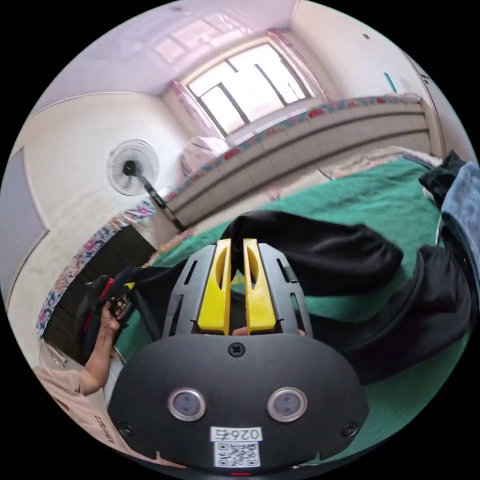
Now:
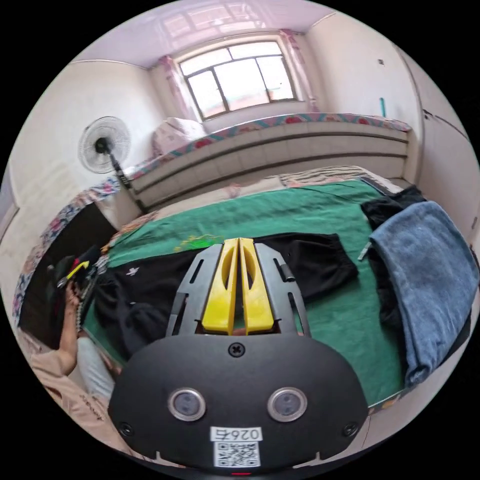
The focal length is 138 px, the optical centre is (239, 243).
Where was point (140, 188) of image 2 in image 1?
[176, 208]
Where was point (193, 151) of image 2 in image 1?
[224, 163]
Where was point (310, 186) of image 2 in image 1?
[358, 173]
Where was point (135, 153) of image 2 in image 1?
[166, 176]
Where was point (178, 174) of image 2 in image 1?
[212, 189]
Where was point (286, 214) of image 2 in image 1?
[343, 205]
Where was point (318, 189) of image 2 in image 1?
[367, 173]
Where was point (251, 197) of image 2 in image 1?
[297, 195]
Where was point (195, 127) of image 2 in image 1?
[219, 143]
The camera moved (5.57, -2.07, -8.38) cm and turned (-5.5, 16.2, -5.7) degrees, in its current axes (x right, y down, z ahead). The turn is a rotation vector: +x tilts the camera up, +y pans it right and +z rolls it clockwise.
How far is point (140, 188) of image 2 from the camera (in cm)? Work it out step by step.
Same point in image 1: (176, 208)
Lens distortion: too large to triangulate
Depth by eye: about 152.5 cm
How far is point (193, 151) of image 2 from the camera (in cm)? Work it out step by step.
Same point in image 1: (224, 163)
Lens distortion: too large to triangulate
Depth by eye: about 125.2 cm
